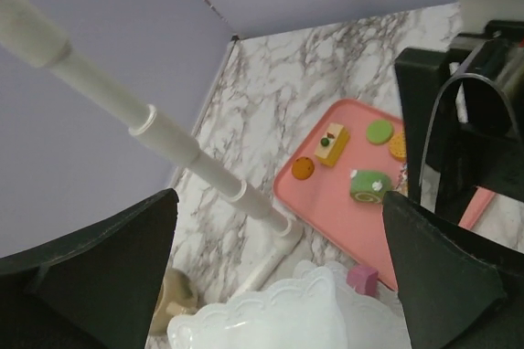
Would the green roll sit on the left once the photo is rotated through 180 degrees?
yes

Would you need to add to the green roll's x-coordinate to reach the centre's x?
no

